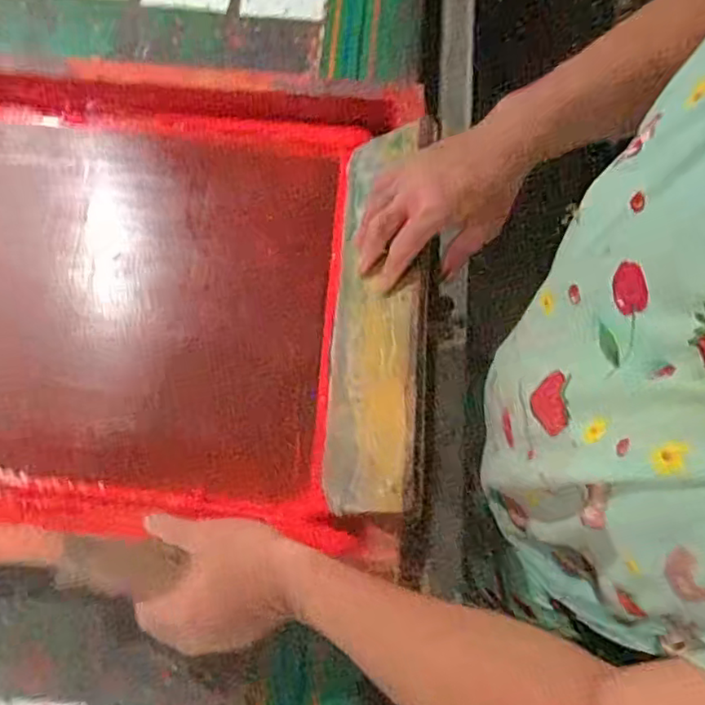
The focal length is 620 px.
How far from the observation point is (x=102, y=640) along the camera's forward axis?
0.54 metres

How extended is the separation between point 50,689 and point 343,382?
1.189 ft

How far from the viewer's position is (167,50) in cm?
75.7

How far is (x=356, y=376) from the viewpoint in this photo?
578 millimetres

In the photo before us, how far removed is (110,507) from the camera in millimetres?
564

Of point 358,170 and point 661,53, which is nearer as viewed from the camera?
point 661,53

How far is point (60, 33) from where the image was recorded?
2.432 feet

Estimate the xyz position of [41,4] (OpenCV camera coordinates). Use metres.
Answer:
(-0.381, -0.426, 0.755)

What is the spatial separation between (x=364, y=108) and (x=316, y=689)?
59.4 centimetres

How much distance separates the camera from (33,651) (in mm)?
534

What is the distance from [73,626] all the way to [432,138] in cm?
57.1

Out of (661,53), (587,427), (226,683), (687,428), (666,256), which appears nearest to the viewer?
(687,428)

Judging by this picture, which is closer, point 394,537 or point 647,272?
point 647,272

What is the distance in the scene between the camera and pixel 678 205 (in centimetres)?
29.3

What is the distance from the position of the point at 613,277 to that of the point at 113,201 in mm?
544

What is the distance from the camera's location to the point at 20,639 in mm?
537

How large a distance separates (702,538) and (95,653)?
49.7 centimetres

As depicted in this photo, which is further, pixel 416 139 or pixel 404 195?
pixel 416 139

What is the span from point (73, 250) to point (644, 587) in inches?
24.22

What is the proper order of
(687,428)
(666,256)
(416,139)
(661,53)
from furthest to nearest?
(416,139) > (661,53) > (666,256) > (687,428)

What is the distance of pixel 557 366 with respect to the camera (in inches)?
15.79

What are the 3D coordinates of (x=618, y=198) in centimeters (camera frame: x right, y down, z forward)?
(14.5, -8.4, 33.8)

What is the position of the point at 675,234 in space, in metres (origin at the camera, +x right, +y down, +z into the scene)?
(0.154, -0.056, 0.295)
